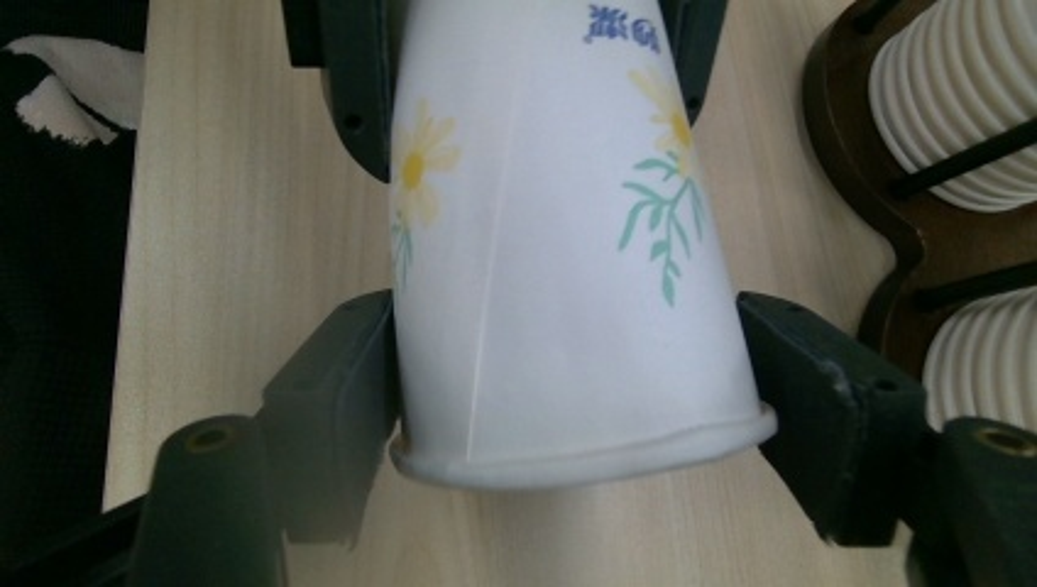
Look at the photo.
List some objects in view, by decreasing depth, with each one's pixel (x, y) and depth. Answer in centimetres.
1. brown wooden cup holder: [947, 258]; 17.1 cm
2. stack of white cups: [962, 74]; 15.2 cm
3. stack of white cups: [981, 360]; 14.3 cm

